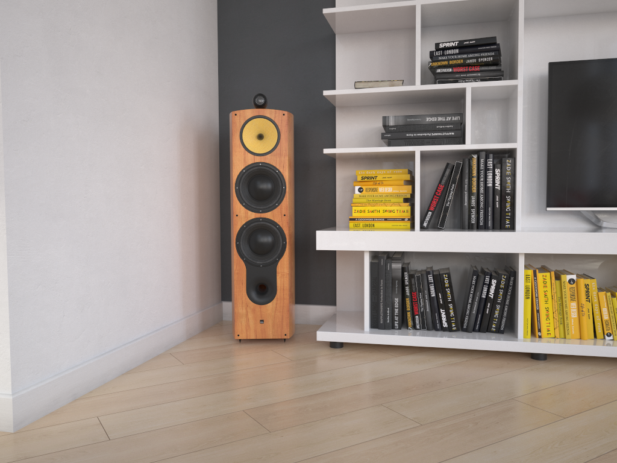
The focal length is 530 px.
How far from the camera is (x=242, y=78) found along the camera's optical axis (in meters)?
2.75

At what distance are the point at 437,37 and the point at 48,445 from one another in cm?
223

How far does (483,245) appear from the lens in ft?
6.74

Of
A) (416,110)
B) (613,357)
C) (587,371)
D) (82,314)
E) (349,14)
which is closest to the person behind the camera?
(82,314)

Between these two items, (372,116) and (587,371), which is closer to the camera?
(587,371)

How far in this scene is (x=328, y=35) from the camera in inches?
104

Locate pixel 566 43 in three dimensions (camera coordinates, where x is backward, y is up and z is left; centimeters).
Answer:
(-236, 83, -114)

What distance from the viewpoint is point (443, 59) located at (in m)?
2.26

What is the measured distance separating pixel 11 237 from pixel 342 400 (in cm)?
106

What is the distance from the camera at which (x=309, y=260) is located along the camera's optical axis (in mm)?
2711

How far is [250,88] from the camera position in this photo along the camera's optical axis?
274 centimetres

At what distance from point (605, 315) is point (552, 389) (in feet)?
1.68

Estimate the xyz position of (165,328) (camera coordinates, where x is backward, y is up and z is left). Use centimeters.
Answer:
(-223, -41, 60)

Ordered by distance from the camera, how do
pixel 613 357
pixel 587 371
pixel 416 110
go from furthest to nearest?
pixel 416 110
pixel 613 357
pixel 587 371

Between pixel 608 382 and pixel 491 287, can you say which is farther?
pixel 491 287

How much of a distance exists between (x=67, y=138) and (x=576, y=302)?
6.30ft

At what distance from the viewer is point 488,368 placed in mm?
1976

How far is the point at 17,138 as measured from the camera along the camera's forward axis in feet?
4.79

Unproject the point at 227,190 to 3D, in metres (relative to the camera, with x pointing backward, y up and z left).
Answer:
(-2.80, 0.22, 0.42)

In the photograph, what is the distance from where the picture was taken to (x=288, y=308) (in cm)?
232

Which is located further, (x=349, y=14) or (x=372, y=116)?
(x=372, y=116)

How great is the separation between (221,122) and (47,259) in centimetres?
141

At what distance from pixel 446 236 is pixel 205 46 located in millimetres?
1497
